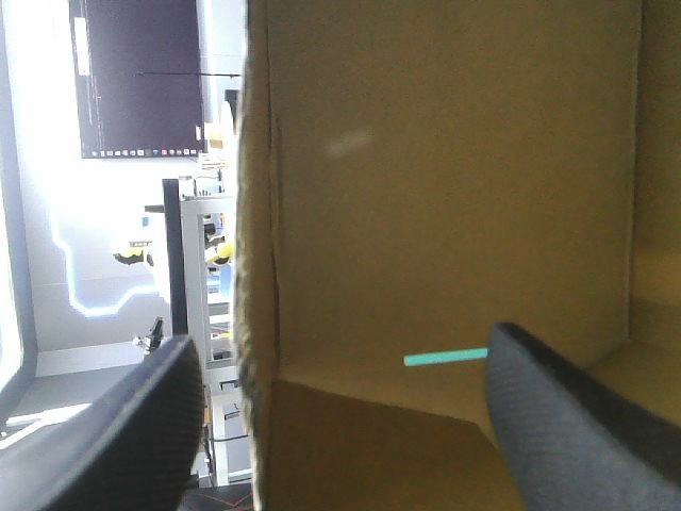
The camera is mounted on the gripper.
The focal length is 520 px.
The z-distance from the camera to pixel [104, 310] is 534 cm.
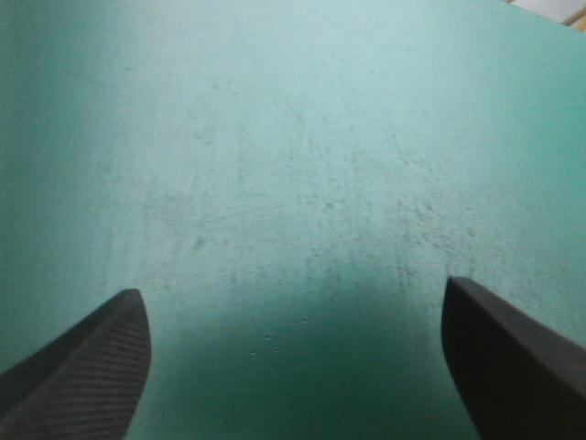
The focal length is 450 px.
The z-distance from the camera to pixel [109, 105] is 32 cm.
